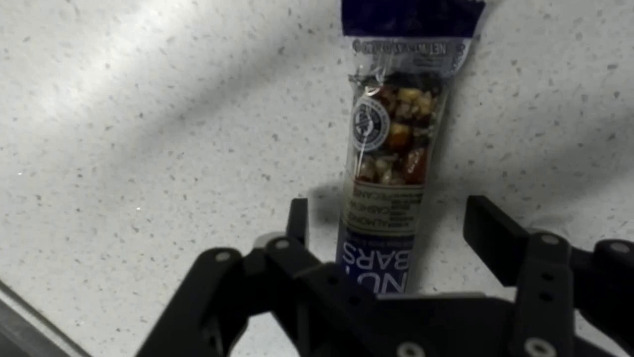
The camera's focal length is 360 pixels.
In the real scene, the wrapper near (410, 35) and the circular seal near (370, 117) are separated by thirty-one millimetres, point to point.
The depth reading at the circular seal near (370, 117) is one hundred thirty-one millimetres.
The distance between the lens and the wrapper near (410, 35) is one hundred twenty-five millimetres.
